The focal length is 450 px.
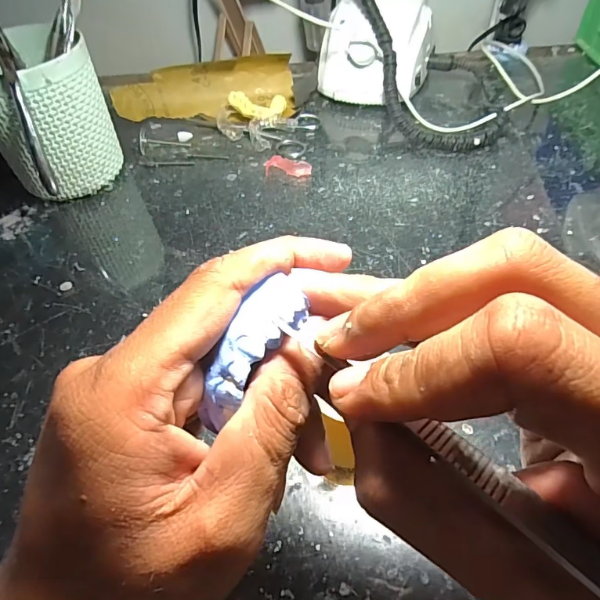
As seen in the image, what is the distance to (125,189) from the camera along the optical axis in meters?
0.397

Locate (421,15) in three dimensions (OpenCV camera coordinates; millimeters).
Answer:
(121, -283, 447)

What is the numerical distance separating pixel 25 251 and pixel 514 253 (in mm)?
368

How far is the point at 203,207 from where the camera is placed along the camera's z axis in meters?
0.379

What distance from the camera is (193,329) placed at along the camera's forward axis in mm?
122

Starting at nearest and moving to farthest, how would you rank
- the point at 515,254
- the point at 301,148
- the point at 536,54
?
the point at 515,254, the point at 301,148, the point at 536,54

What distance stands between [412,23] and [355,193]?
199 millimetres

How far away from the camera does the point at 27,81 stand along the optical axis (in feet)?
1.008

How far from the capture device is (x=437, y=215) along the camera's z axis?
356 millimetres

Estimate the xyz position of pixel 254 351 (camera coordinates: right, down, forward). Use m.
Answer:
(-0.013, 0.015, 0.128)

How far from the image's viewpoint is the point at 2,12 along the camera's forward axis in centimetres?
50.3

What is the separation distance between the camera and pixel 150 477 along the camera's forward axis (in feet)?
0.370

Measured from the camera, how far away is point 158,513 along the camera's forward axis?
11.5cm

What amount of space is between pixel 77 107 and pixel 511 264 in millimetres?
357

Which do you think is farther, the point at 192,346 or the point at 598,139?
the point at 598,139

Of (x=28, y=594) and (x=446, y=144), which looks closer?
(x=28, y=594)

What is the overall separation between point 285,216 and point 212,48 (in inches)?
12.26

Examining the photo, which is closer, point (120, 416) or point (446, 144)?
point (120, 416)

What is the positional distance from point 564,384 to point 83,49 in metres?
0.391

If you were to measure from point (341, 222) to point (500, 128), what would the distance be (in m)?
0.177

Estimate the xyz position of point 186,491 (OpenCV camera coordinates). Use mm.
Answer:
(-30, 51, 119)

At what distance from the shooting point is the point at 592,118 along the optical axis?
43.1 cm

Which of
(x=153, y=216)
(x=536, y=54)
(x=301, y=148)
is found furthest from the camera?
(x=536, y=54)
